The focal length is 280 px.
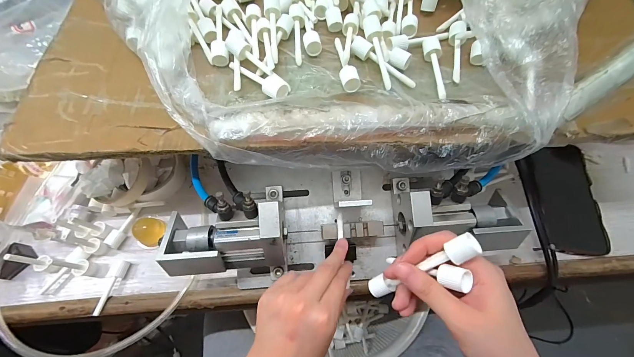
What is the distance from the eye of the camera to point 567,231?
388mm

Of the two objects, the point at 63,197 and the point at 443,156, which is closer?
the point at 443,156

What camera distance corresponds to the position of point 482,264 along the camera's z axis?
222 millimetres

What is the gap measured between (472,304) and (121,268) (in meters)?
0.392

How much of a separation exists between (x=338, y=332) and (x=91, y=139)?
49.4 cm

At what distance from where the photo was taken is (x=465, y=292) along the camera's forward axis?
21.8 centimetres

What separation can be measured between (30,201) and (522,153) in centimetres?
59.3

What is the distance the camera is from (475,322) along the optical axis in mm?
204

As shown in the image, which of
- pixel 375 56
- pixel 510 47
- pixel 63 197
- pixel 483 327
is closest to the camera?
pixel 483 327

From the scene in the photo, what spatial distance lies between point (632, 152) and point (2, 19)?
1.006m

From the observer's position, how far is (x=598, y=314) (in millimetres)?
1049

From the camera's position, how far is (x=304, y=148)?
0.884 ft

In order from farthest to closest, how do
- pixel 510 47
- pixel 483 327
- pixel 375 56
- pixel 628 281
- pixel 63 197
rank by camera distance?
pixel 628 281
pixel 63 197
pixel 375 56
pixel 510 47
pixel 483 327

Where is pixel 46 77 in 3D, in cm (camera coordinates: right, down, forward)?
(-29.9, -11.1, 31.0)

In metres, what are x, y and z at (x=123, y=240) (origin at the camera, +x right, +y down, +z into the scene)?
(-0.259, 0.082, 0.375)

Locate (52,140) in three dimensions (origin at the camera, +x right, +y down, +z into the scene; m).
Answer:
(-0.260, -0.038, 0.276)

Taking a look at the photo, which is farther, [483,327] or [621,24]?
[621,24]

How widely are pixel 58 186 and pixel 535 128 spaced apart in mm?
548

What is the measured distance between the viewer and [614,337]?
3.340ft

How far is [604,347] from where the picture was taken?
40.56 inches

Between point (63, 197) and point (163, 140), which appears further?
point (63, 197)

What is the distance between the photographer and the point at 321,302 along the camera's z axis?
238mm

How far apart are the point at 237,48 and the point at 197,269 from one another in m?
0.235
